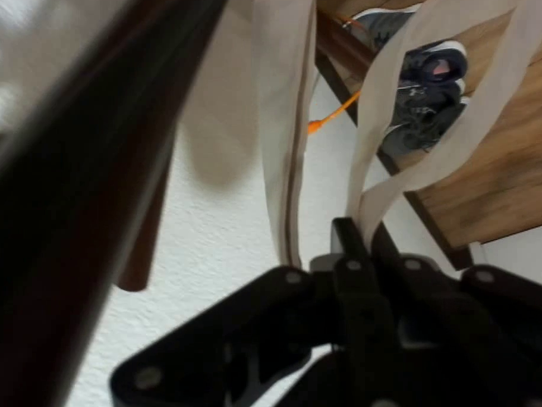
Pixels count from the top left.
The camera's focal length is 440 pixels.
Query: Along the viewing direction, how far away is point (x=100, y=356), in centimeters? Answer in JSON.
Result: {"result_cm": 36.1}
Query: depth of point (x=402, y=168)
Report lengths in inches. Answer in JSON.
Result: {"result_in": 59.2}
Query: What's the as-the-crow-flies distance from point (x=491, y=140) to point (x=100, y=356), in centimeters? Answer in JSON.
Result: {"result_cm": 137.7}
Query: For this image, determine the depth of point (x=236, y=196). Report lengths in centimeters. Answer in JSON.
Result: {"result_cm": 60.6}
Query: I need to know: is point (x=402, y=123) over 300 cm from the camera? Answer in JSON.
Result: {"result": false}
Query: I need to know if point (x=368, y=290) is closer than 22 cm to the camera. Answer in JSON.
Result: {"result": true}
